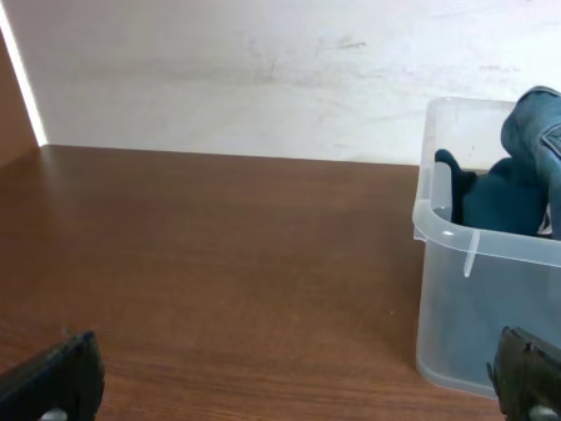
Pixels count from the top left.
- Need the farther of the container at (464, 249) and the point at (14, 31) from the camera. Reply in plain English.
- The point at (14, 31) is further.
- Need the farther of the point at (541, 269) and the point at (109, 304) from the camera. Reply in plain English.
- The point at (109, 304) is further.
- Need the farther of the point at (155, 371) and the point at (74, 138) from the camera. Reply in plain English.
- The point at (74, 138) is further.
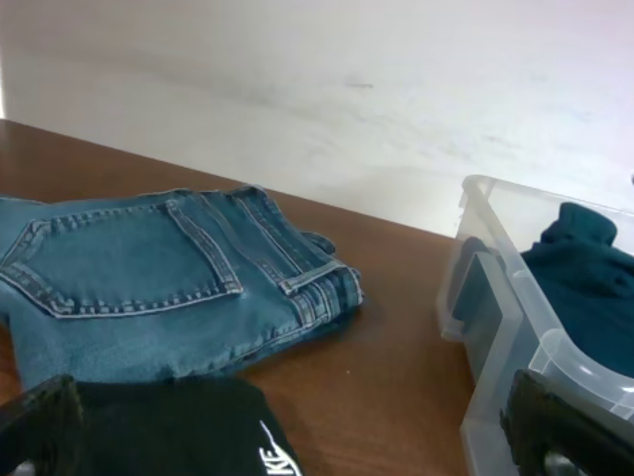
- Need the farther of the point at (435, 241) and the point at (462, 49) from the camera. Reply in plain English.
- The point at (435, 241) is further.
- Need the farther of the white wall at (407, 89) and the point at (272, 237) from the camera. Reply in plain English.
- The white wall at (407, 89) is further.
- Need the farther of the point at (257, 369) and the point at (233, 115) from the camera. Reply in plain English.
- The point at (233, 115) is further.
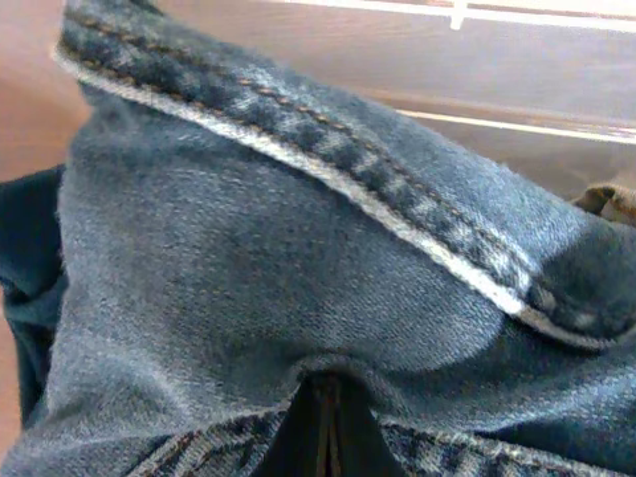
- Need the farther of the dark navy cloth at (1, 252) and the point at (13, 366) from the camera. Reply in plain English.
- The point at (13, 366) is further.
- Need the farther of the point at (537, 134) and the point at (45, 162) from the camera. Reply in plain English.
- The point at (45, 162) is further.
